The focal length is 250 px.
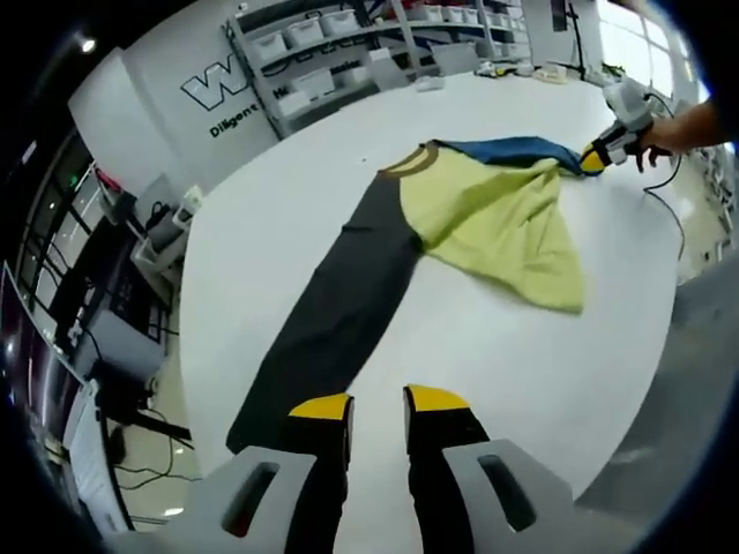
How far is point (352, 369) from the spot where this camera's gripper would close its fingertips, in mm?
106

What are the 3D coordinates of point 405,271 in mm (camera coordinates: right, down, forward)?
(35, -5, 266)

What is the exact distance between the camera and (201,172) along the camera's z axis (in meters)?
1.832

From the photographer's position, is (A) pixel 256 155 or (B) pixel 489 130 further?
(A) pixel 256 155

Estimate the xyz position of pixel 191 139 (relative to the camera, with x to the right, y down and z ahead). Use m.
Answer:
(-1.758, -1.319, 1.584)

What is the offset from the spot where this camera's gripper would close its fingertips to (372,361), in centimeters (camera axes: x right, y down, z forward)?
(0.1, 3.0, 9.7)

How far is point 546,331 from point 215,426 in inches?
15.04

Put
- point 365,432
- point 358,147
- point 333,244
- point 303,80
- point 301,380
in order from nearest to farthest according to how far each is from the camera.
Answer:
point 365,432
point 301,380
point 333,244
point 358,147
point 303,80

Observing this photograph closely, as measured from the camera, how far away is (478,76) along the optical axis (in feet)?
2.902

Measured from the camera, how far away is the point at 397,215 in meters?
0.329

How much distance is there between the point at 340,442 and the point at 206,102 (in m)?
2.718

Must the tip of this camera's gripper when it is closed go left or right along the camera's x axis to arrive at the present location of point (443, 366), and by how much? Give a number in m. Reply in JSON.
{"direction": "right", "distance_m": 0.064}

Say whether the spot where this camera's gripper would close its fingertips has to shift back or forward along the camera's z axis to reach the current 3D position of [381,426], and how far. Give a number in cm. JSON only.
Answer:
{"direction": "forward", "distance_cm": 5.8}

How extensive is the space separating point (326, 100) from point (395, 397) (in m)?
2.207

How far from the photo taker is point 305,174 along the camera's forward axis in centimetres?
52.2

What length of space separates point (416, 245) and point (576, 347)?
204mm

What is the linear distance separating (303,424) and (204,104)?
2.702 metres

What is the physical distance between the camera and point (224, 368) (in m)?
0.262

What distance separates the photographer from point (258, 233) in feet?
1.393

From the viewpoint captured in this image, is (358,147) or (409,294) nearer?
(409,294)

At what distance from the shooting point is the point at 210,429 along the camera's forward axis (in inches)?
8.31

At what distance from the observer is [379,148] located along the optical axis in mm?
497

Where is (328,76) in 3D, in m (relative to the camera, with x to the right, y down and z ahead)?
(-0.427, -1.869, 1.708)

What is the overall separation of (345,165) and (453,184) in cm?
25.2

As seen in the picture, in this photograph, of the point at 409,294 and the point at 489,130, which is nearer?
the point at 409,294

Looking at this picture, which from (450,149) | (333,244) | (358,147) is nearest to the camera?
(333,244)

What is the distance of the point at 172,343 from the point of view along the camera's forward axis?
4.735 feet
